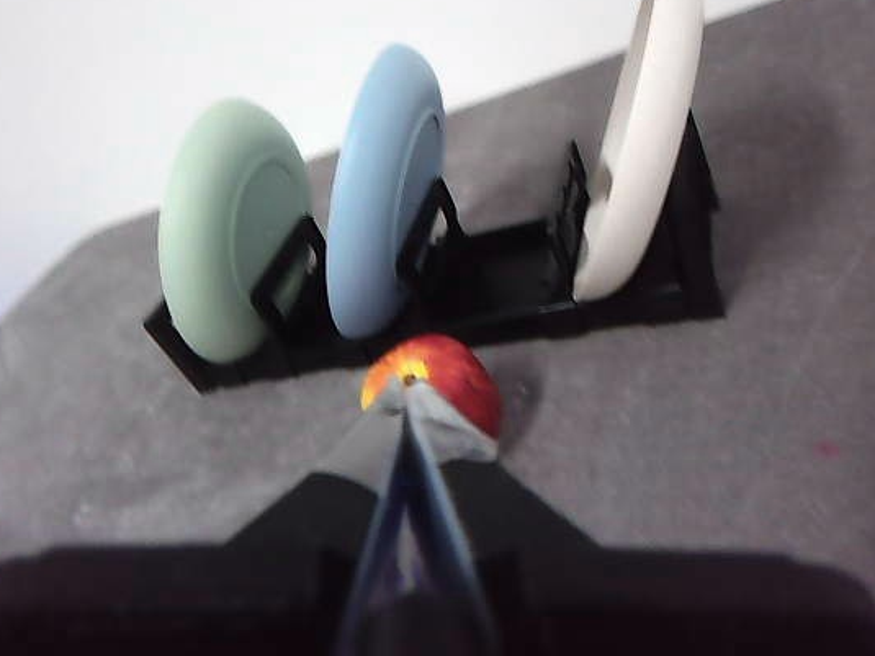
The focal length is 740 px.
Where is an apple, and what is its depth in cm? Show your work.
Location: (439, 360)
Edges: (373, 365), (498, 393)
Size in the image = sqrt((498 - 373)^2 + (393 - 365)^2) = 128 px
Real size ≈ 6.8 cm
Depth = focal length * real size / size in the image = 740 * 6.8 / 128 = 39.3 cm
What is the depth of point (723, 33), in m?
0.67
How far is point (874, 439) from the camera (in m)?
0.31
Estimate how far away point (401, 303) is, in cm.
48.3
